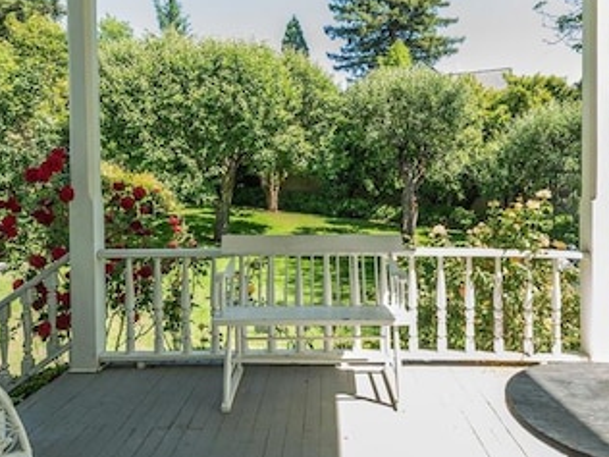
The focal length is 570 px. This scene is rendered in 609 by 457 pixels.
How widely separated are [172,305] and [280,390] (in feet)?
3.80

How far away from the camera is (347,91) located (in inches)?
334

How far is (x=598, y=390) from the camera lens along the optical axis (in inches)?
57.3

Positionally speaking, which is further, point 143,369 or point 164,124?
point 164,124

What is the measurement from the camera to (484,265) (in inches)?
153

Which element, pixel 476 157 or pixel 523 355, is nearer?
pixel 523 355

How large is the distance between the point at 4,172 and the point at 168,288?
6.77 meters

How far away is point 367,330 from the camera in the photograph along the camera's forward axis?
3.68m

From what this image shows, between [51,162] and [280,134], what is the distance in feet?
14.9

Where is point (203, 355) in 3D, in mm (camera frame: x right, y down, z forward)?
(-612, 762, 3517)

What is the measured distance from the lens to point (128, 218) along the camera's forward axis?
3.84 metres

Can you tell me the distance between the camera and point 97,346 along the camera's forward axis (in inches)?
134

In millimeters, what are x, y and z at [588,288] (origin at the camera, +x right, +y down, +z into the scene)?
(1637, 336, 3256)

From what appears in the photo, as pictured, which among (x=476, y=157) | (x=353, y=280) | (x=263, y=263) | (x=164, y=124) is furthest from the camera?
(x=476, y=157)

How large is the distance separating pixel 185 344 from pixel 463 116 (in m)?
5.89

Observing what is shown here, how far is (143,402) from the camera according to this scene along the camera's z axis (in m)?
2.97

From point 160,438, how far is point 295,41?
17443 millimetres

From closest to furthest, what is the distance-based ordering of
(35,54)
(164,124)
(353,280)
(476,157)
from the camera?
(353,280)
(164,124)
(476,157)
(35,54)

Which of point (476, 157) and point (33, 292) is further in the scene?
point (476, 157)

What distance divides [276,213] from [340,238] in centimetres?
619

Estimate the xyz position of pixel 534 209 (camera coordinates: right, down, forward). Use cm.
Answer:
(146, -13, 356)

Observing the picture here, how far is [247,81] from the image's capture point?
7320 mm

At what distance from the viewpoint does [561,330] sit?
3619mm
